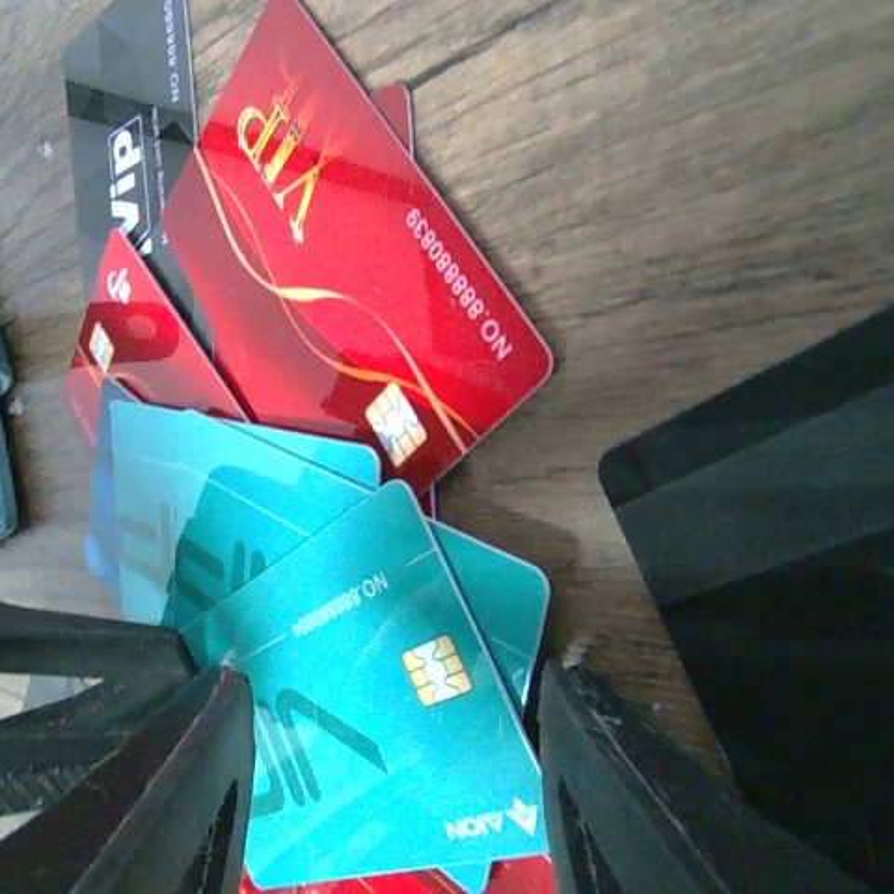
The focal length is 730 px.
**If this camera image were flipped horizontally twice, which side of the black VIP card at <129, 66> would the teal card at <401, 768> be on: right or left?**
Right.

**If a person described the black VIP card at <129, 66> as being to the left of the red VIP card at <364, 325> here, did they get it right?**
Yes.

